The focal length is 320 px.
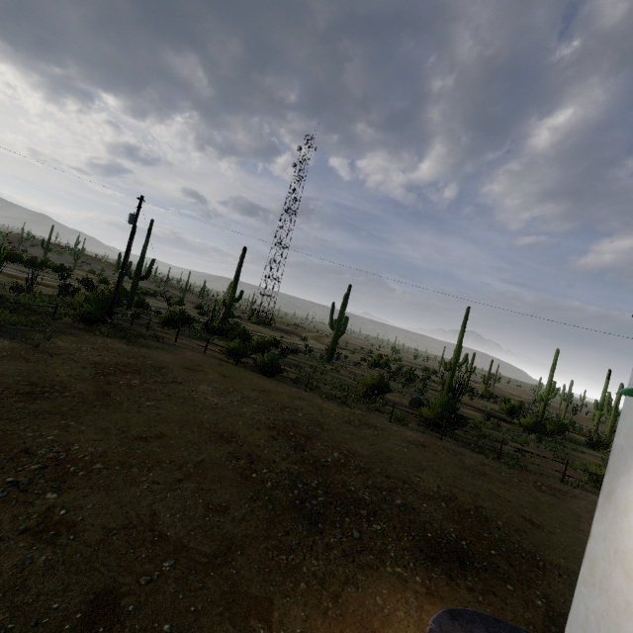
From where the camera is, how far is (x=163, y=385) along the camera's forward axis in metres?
12.0

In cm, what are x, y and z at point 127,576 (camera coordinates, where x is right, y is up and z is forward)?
(-245, -335, 409)

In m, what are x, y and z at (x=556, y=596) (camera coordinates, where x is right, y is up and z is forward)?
(4.54, -5.31, 5.99)

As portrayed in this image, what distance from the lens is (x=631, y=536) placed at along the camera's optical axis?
10.6ft

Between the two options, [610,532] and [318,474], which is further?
[318,474]

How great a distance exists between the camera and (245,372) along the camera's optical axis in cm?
1912

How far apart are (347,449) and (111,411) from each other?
7067 millimetres

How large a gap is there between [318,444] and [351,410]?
269 inches

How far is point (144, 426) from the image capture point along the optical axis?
8.23m

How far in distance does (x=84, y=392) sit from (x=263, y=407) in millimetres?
5900

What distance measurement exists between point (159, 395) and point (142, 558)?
23.3 ft

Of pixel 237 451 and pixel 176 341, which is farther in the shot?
pixel 176 341

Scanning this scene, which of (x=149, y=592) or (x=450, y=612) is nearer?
(x=149, y=592)

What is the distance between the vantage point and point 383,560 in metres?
5.68

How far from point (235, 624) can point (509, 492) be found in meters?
10.4

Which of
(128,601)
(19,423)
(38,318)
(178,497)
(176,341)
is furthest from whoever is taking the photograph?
(176,341)

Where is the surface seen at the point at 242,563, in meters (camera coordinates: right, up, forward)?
(-1.11, -3.72, 4.78)

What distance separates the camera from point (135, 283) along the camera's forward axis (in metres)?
30.3

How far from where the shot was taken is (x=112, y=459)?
6.39 m

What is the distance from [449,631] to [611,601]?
2346 millimetres

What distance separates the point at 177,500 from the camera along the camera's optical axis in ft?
18.7

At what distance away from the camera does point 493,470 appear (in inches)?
512

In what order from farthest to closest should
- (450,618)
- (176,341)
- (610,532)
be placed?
1. (176,341)
2. (450,618)
3. (610,532)
